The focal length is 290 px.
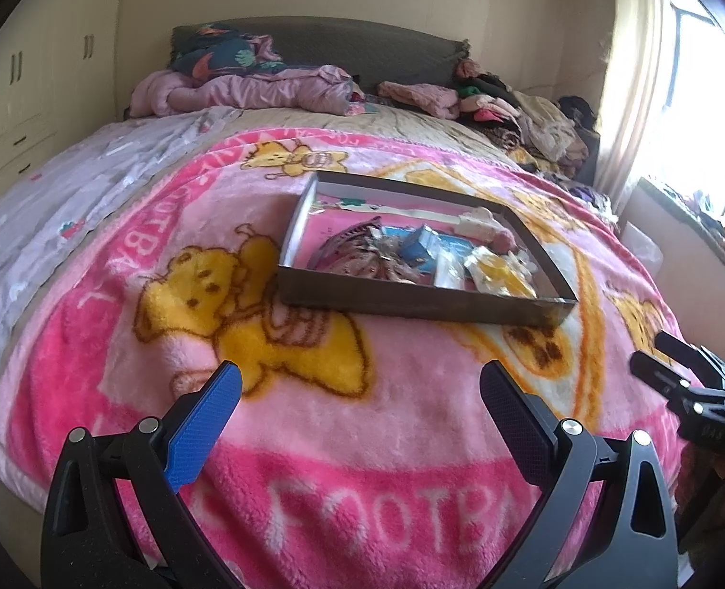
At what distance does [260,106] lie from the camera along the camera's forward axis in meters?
1.06

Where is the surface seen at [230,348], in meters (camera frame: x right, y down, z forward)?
(-0.096, 0.040, 0.198)

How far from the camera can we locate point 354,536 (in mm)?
128

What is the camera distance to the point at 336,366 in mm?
212

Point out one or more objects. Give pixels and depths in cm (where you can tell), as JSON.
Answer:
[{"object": "shallow dark box", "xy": [422, 305], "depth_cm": 24.4}, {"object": "jewelry jumble", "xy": [393, 253], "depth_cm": 28.6}, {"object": "pink fleece blanket", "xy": [360, 448], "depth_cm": 17.3}, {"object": "bed", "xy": [59, 181]}, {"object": "window", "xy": [693, 53]}, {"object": "headboard", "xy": [360, 43], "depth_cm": 142.9}]

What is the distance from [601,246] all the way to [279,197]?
2.146ft

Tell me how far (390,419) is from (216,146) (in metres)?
0.58

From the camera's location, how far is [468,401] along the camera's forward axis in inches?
8.07

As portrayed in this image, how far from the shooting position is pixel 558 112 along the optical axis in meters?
1.37

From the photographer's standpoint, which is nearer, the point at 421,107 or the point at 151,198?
the point at 151,198

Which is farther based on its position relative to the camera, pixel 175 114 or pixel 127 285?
pixel 175 114

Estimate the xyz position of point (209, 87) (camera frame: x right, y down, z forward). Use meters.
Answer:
(-0.688, -0.927, 0.947)

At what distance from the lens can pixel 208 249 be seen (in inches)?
11.07

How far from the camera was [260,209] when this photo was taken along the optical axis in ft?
1.13

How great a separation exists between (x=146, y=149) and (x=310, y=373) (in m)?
0.75

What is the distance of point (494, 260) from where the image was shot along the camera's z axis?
290 mm

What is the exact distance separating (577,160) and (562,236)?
1535 mm
